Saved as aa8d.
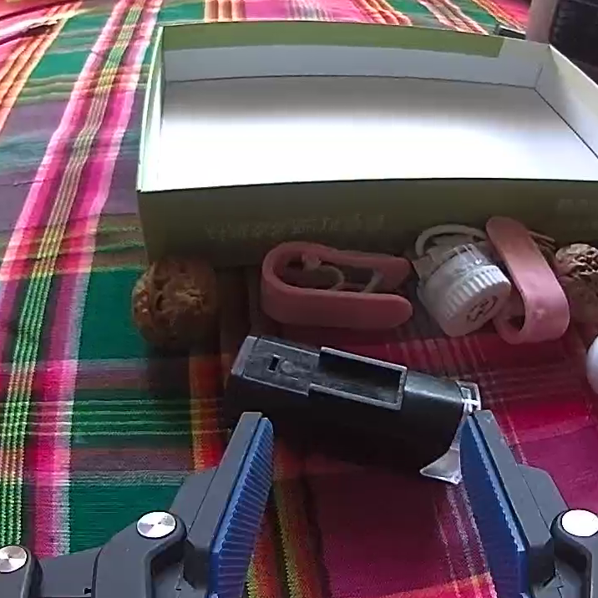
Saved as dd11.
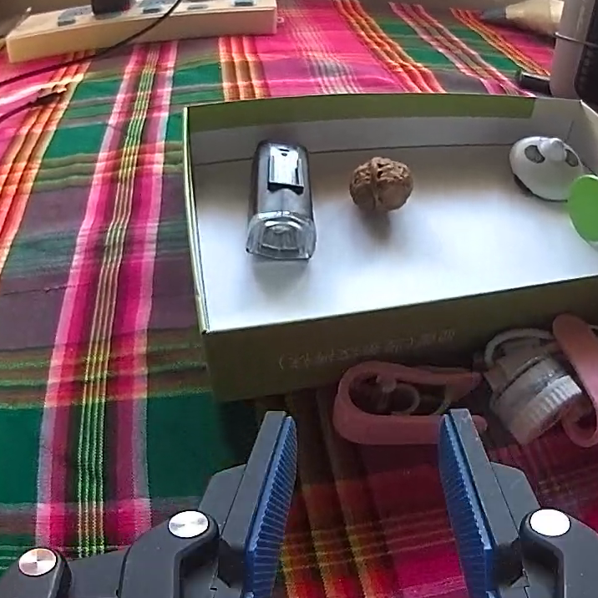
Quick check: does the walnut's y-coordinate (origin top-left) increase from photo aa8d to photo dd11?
No.
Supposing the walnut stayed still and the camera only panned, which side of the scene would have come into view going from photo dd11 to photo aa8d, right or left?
Right.
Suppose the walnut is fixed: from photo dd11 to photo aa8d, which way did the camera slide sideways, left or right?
Right.
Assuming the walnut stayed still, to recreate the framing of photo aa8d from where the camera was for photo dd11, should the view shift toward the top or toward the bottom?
Toward the top.
